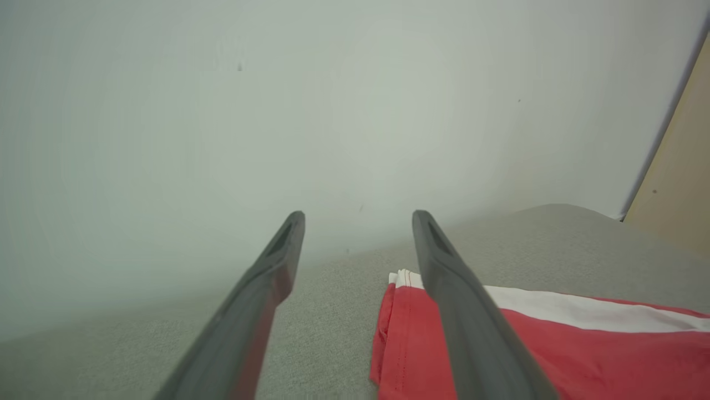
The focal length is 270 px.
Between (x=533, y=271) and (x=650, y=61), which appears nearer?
(x=533, y=271)

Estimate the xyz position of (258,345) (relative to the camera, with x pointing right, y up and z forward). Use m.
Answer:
(-0.025, -0.034, 0.068)

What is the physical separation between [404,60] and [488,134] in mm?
272

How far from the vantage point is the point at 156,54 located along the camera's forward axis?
0.32 meters

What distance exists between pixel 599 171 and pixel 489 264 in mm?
800

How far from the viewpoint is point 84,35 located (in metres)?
0.28

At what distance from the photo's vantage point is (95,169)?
0.34m

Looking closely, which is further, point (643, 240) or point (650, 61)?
point (650, 61)

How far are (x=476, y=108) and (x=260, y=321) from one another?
1.999 ft

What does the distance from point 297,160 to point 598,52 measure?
0.80m

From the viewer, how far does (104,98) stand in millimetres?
313

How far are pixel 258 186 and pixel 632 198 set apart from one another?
4.658 ft

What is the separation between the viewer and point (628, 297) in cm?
32.5

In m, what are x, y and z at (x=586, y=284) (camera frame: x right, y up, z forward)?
(0.302, -0.096, 0.344)

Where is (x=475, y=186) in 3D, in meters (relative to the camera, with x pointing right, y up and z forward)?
(0.284, 0.061, 0.643)

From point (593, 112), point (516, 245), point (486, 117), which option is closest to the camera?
point (516, 245)

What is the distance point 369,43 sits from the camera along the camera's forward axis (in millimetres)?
419

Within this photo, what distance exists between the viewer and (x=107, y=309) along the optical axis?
0.40 meters

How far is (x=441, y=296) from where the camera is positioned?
7.8 centimetres

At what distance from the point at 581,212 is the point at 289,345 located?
2.218 ft

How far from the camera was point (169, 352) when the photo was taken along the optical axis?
0.24 meters

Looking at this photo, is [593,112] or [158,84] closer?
[158,84]

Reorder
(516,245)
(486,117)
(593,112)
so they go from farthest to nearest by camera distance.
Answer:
(593,112) > (486,117) > (516,245)
